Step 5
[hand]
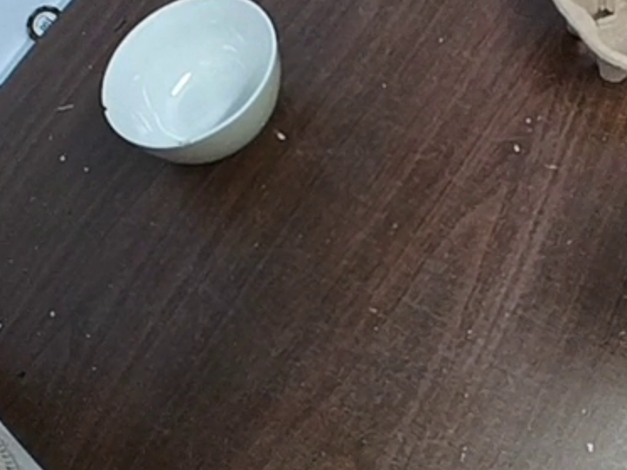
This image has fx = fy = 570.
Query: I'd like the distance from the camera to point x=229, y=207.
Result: 0.361 m
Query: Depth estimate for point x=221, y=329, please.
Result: 0.334 m
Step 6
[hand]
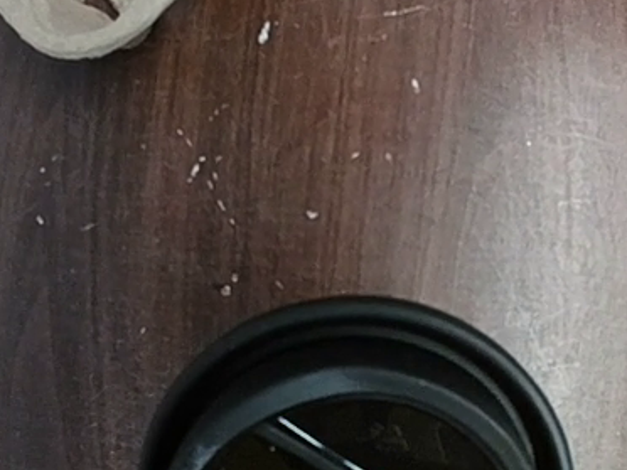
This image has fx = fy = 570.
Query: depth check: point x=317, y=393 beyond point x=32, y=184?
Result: no
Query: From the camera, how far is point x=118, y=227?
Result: 0.224 m
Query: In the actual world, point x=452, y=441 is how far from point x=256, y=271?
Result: 0.137 m
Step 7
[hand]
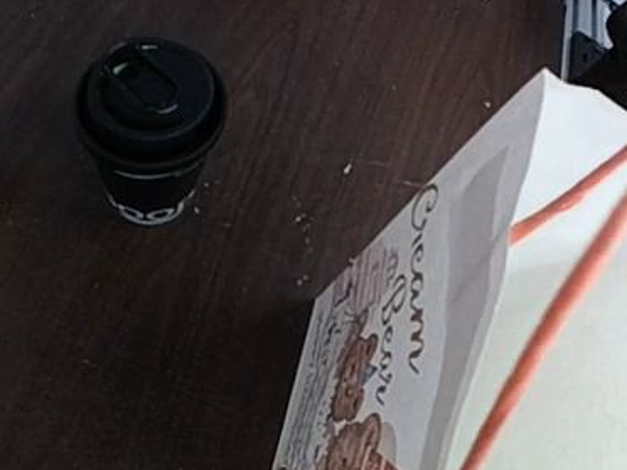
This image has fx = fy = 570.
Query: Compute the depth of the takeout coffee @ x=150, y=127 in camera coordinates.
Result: 0.287 m
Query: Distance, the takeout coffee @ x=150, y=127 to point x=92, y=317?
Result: 0.146 m
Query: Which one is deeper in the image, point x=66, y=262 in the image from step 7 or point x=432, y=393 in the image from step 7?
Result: point x=66, y=262 in the image from step 7
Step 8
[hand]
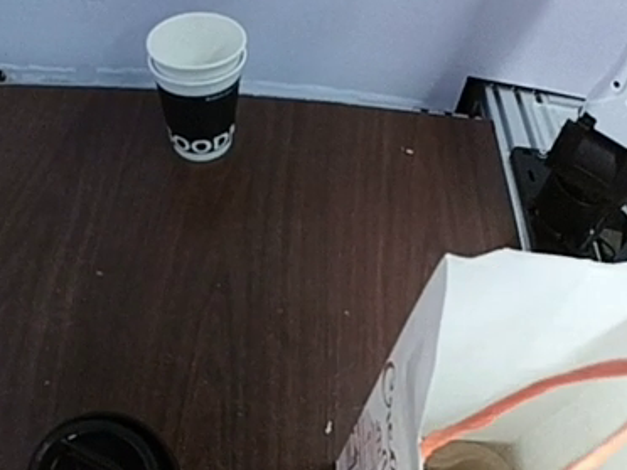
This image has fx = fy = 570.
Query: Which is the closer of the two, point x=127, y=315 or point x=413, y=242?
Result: point x=127, y=315
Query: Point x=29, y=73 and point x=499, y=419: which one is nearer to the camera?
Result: point x=499, y=419
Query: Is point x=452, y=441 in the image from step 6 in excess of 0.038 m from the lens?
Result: yes
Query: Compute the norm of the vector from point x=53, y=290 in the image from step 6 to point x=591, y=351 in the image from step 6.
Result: 0.223 m
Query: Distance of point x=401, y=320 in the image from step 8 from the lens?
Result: 0.467 m
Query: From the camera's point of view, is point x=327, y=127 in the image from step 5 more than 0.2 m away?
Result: yes
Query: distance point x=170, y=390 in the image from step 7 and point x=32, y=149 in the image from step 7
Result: 0.205 m
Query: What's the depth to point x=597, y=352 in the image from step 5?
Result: 0.280 m
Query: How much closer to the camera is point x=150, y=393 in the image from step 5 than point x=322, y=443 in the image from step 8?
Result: 0.069 m
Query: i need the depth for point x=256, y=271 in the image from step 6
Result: 0.217 m
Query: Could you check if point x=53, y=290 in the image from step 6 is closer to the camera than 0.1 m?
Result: no
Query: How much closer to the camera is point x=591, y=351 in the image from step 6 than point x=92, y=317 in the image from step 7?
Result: 0.157 m
